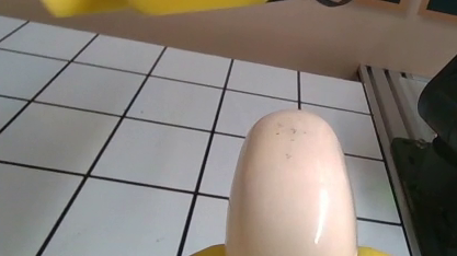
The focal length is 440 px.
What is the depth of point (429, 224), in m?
0.41
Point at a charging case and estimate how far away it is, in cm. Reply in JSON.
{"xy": [290, 220], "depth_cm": 6.4}
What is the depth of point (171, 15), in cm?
68.4
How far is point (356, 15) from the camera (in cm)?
67.9
